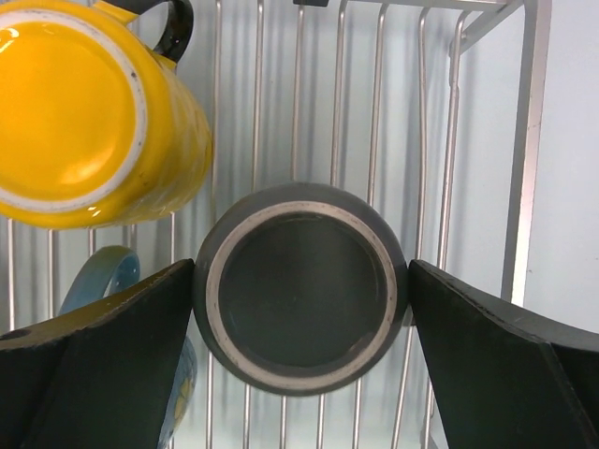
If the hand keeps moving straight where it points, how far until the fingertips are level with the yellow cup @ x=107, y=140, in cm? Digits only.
2.4
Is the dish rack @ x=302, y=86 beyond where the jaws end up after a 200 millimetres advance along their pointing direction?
no
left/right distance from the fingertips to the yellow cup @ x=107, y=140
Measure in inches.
left by 2.7
